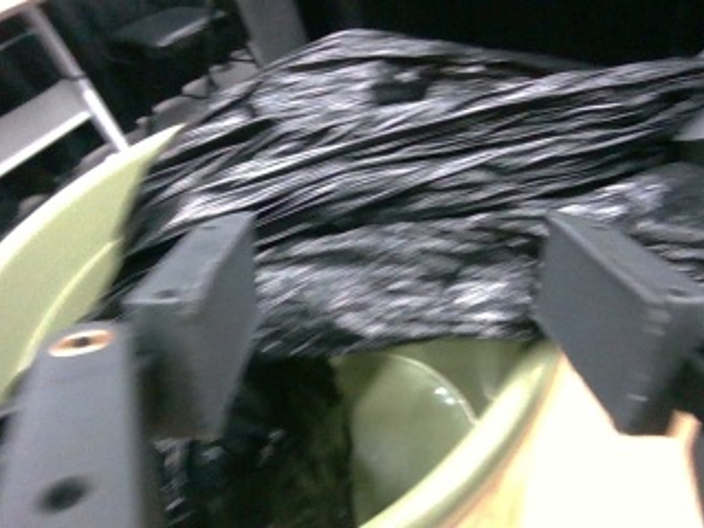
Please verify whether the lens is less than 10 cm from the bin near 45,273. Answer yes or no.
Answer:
No
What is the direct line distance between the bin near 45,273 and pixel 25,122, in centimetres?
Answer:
188.7 cm
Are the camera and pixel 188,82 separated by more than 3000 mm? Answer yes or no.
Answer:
No
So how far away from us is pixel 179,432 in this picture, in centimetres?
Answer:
Close to 7.8 cm.
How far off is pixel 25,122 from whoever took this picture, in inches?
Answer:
I'd say 67.4 in.
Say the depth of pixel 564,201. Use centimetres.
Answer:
Around 16.0 cm.
